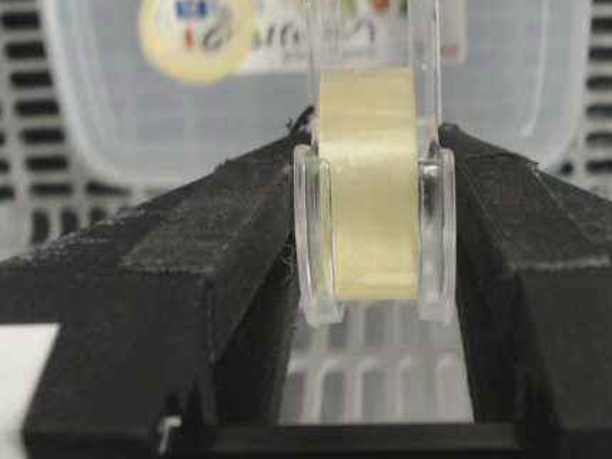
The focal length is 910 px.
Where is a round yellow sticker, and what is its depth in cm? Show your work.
Pixel: (197, 10)
Edge pixels: (139, 24), (251, 24)
Span in the image = 251 - 139 = 112 px
Physical span: about 4.2 cm
Distance from the camera = focal length * physical span / span in the image = 910 * 4.2 / 112 = 34.1 cm
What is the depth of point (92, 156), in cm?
37.4
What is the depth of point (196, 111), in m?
0.374
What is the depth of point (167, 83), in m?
0.370
